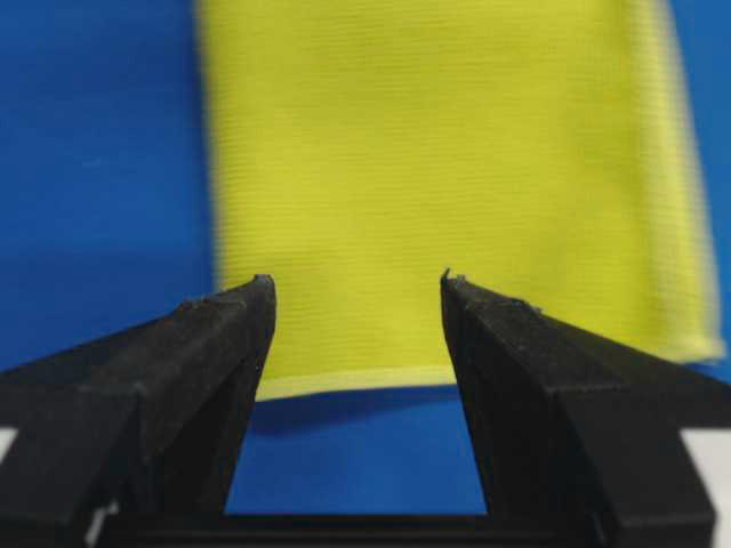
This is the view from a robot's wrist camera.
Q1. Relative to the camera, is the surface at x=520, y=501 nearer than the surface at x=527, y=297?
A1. Yep.

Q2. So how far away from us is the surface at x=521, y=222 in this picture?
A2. 0.21m.

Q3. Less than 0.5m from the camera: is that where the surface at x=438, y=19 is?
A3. Yep.

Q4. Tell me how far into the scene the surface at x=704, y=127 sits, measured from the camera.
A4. 0.21m.

